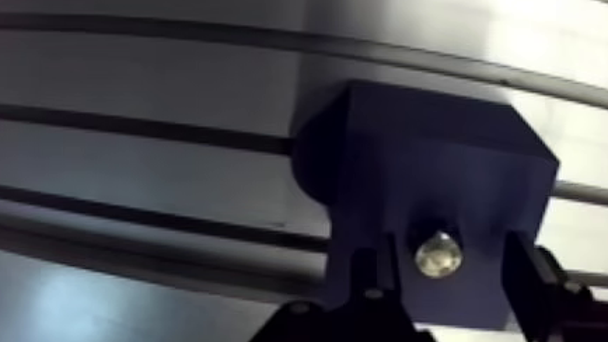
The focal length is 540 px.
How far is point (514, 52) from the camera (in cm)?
22.6
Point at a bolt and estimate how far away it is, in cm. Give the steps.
Pixel: (437, 258)
Edges: (420, 272), (456, 242)
Apparent span = √((456 − 420)² + (272 − 242)²) = 47 px
True span ≈ 1.6 cm
Depth = focal length × true span ÷ apparent span = 540 × 1.6 ÷ 47 = 18.4 cm
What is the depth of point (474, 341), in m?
0.288
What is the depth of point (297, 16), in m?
0.222
